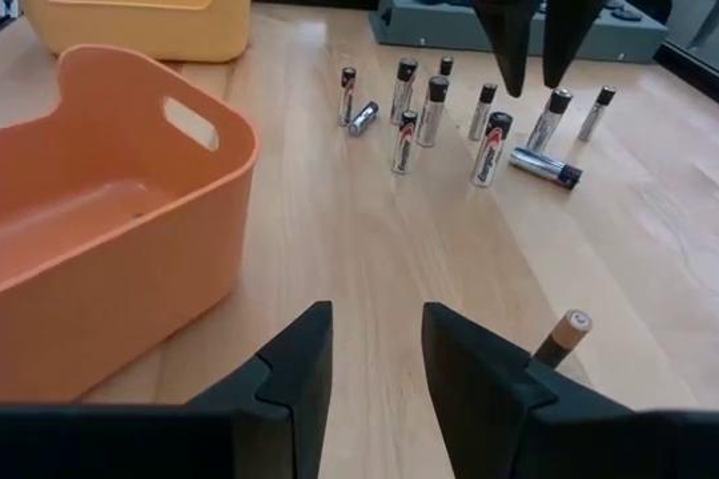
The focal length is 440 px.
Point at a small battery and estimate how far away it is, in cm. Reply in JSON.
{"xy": [438, 84], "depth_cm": 29.8}
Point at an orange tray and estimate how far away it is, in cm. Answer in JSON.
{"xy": [80, 208], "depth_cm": 24.2}
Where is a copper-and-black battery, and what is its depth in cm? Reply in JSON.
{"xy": [350, 73], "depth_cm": 31.3}
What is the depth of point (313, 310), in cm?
9.9
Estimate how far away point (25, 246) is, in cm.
21.8
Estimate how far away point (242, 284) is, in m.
0.22
